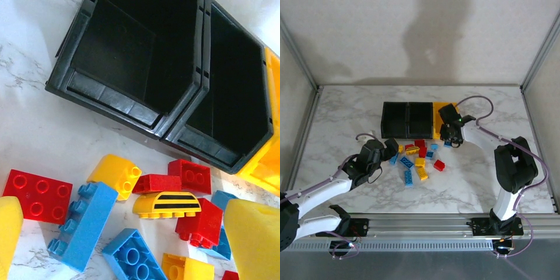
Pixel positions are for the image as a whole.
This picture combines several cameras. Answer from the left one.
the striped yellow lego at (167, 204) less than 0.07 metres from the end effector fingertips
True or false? false
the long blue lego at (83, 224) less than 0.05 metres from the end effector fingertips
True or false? false
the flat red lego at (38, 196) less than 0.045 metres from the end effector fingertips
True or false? false
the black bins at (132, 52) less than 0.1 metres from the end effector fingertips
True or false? false
